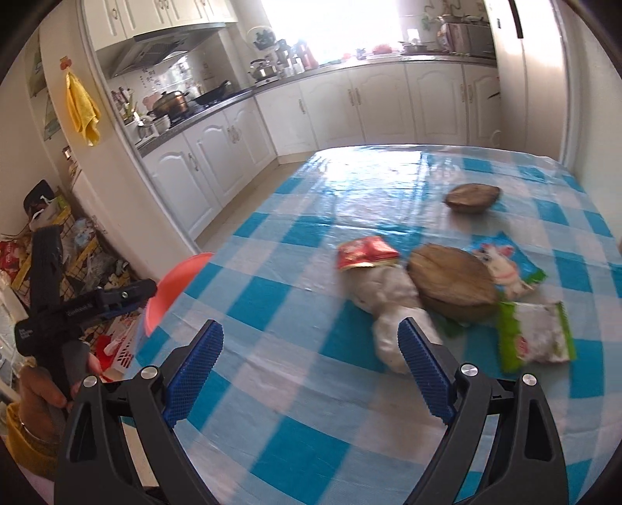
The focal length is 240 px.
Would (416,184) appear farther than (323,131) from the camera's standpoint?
No

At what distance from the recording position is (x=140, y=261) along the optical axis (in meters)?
0.94

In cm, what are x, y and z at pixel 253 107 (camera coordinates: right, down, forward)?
(-50.5, -127.4, 170.1)

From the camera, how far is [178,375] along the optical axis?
0.07 meters

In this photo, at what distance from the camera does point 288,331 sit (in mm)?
206

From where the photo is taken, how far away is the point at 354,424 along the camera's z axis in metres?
0.13

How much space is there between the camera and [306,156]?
1997 millimetres

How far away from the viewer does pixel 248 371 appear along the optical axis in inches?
7.30

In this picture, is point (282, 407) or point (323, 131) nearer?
point (282, 407)

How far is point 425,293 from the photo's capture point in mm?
169

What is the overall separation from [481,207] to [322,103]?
5.756 ft

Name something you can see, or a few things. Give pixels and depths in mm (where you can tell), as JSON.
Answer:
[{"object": "tabletop", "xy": [296, 392], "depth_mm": 163}, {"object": "crumpled white wad", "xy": [393, 307], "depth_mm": 162}, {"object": "red wrapper", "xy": [366, 253], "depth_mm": 198}, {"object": "brown disc", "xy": [453, 286], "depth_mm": 162}, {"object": "green-and-white packet", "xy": [535, 337]}]

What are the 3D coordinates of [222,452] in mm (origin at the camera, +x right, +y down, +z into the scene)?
(-72, 154, 132)

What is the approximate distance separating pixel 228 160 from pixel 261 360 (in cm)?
170.5

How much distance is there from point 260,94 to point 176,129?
34.74 inches

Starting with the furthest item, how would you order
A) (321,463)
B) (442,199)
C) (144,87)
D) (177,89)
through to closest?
(177,89) > (144,87) > (442,199) > (321,463)

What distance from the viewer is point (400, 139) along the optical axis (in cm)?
156.6

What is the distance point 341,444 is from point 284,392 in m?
0.06
